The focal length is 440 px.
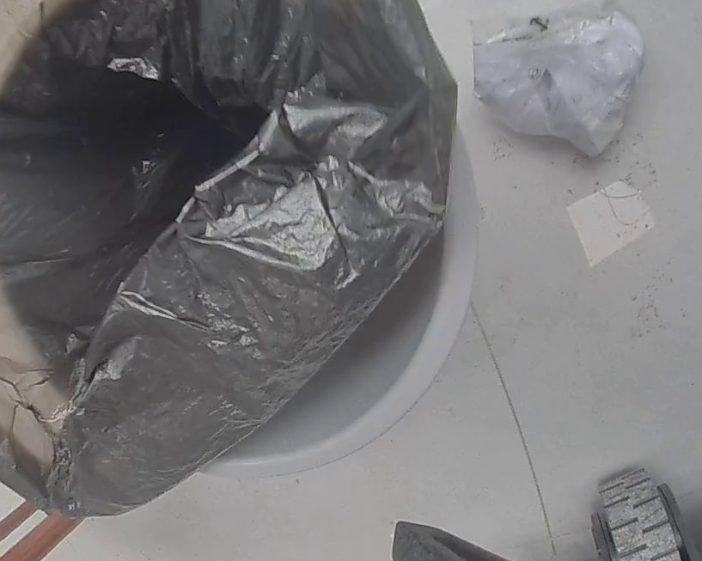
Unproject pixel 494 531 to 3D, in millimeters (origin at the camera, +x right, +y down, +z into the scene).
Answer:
(179, 273, 480)

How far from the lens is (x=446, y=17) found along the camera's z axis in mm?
340

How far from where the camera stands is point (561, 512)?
0.461m

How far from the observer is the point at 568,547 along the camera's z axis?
1.557 feet

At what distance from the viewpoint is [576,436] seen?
433 mm

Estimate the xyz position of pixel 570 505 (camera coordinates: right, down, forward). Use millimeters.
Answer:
(253, 229, 457)

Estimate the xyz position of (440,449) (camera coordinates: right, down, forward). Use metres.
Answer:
(0.098, 0.168, 0.456)

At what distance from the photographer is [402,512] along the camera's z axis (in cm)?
49.0

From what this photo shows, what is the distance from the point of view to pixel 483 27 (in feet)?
1.109

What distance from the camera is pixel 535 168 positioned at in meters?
0.368

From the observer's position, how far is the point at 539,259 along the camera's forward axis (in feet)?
1.278

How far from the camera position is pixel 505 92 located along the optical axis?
1.012ft
